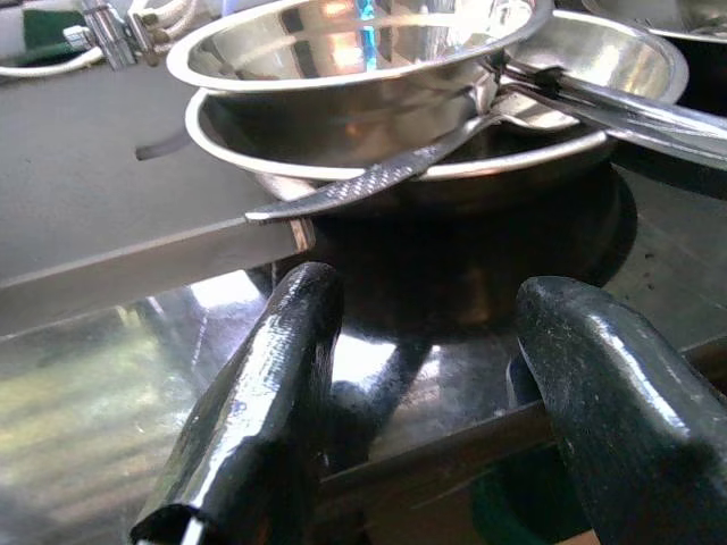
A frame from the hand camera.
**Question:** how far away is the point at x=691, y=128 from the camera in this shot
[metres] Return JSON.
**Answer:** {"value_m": 0.117}

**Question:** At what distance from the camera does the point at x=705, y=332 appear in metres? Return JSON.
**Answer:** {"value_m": 0.105}

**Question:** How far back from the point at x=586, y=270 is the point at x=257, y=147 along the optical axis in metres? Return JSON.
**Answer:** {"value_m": 0.040}

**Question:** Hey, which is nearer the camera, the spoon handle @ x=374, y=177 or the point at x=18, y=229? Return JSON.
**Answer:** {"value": "spoon handle @ x=374, y=177"}

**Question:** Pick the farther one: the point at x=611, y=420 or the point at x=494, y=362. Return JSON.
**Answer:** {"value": "point at x=494, y=362"}

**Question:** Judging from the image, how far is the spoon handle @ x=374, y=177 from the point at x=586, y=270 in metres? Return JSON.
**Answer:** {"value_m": 0.064}

